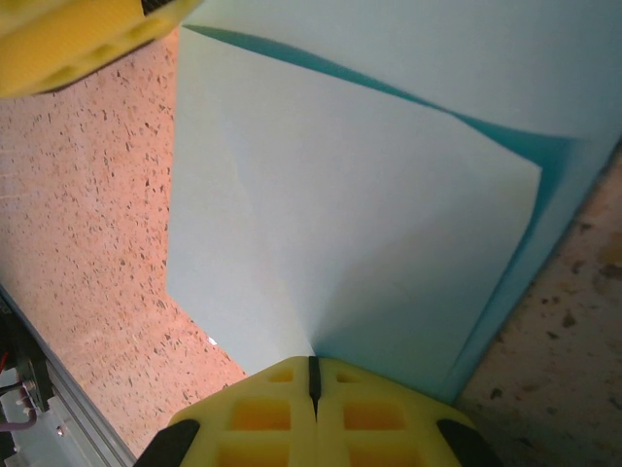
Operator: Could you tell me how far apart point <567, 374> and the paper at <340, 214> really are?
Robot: Somewhere around 46 millimetres.
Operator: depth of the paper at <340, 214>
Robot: Around 78 millimetres.
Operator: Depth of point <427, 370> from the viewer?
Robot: Estimated at 74 millimetres.
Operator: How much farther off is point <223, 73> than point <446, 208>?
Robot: Roughly 26 millimetres farther from the camera.
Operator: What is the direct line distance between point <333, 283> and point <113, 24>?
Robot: Somewhere around 67 millimetres.
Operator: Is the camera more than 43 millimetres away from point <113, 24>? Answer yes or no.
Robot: Yes
